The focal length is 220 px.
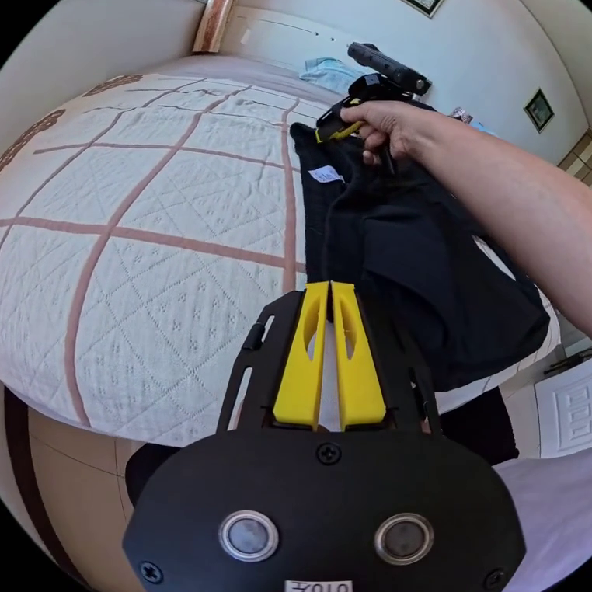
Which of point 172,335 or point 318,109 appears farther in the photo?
point 318,109

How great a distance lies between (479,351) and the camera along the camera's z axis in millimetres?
261

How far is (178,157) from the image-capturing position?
0.284 meters

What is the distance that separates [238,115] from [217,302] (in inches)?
20.20

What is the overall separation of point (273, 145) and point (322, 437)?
479mm

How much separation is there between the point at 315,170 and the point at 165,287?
0.986 ft

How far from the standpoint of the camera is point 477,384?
30.9 centimetres

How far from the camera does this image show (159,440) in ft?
0.490

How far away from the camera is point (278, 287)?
0.722 ft

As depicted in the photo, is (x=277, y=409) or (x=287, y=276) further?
(x=287, y=276)

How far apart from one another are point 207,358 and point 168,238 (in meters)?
0.131

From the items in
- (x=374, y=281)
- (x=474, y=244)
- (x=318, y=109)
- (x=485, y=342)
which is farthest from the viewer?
(x=318, y=109)

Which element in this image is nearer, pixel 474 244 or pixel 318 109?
pixel 474 244

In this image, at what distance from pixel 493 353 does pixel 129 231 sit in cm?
55.0

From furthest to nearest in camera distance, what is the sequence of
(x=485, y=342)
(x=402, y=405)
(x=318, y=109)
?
(x=318, y=109) > (x=485, y=342) > (x=402, y=405)

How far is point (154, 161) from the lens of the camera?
0.867ft

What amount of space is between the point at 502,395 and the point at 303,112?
3.665 feet

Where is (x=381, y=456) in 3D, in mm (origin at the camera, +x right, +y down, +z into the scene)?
(21, 42, 45)

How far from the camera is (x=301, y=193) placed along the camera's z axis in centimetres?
31.6

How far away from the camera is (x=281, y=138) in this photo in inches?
16.10

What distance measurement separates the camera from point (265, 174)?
1.041ft

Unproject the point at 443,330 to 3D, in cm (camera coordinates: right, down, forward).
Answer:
(14.6, 3.6, 18.5)

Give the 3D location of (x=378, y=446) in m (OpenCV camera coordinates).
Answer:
(0.021, 0.040, 0.047)
